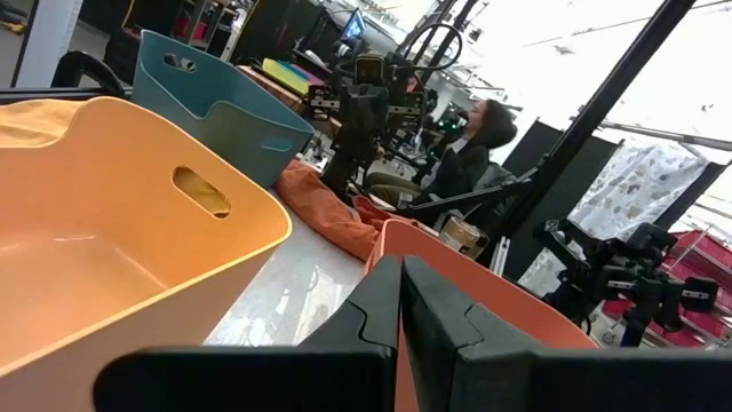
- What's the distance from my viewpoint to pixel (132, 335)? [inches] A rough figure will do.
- 6 inches
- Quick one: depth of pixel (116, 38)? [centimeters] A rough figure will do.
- 326 centimeters
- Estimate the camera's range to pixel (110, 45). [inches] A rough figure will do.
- 129 inches
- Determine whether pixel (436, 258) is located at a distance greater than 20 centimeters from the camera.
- Yes
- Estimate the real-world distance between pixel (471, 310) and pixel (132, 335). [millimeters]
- 140 millimeters
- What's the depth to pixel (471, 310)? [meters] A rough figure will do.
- 0.07 meters
